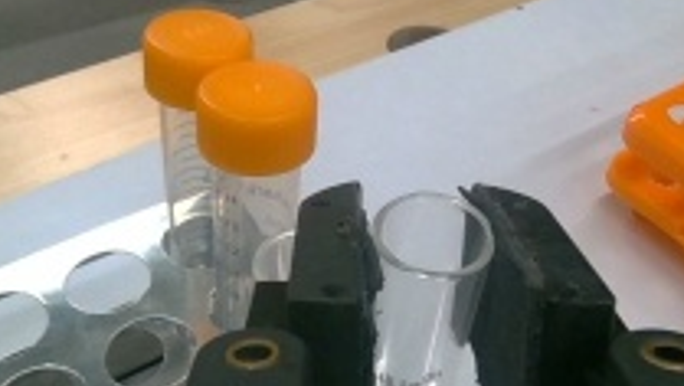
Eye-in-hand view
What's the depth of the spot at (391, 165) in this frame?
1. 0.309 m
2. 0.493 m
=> 1
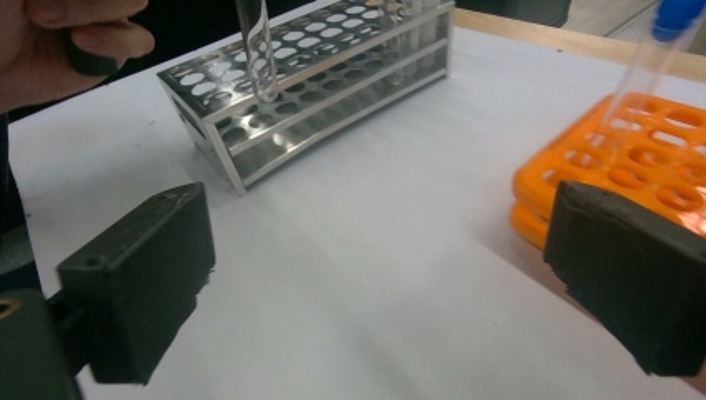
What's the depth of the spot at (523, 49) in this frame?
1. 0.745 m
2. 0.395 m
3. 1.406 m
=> 2
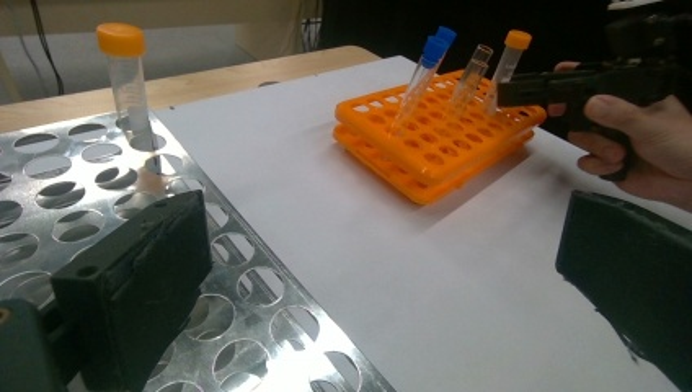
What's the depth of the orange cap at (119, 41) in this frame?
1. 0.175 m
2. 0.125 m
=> 1
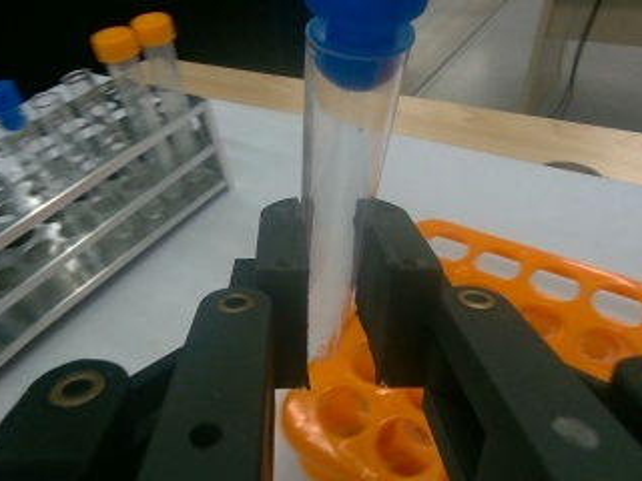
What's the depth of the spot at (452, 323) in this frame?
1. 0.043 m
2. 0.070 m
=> 2
